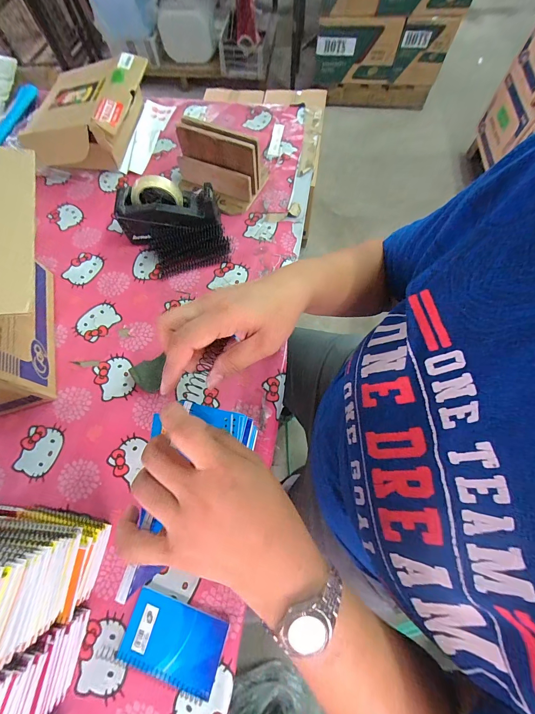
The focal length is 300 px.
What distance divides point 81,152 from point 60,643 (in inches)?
34.66

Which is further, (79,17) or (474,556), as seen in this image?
(79,17)

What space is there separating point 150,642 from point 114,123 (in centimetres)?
94.4

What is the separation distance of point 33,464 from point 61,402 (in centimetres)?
10.6

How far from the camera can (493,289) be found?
221 millimetres

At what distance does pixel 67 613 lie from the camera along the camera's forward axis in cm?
39.2

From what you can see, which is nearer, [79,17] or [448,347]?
[448,347]

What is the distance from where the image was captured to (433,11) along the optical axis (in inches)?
60.26

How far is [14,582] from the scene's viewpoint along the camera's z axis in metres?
0.29

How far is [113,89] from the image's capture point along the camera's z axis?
2.157ft

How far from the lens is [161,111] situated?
30.70 inches

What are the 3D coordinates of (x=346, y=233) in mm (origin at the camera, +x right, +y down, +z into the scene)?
(399, -646, 1551)

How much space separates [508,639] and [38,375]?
0.62 meters

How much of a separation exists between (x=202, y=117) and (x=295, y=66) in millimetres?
1682

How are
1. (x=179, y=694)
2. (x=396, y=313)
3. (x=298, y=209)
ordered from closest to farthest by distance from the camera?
(x=396, y=313), (x=179, y=694), (x=298, y=209)

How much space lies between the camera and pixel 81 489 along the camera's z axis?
487mm

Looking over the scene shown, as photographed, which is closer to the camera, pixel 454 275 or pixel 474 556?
pixel 474 556

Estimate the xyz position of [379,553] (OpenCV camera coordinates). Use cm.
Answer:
(9.0, 15.9, 26.1)

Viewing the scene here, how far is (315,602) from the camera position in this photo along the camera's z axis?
0.20m

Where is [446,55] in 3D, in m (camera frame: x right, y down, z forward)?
(1.025, -1.743, 1.700)

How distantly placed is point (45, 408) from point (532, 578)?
645 millimetres

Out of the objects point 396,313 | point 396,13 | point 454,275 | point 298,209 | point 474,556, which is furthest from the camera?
point 396,13

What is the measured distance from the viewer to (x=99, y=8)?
4.690 feet
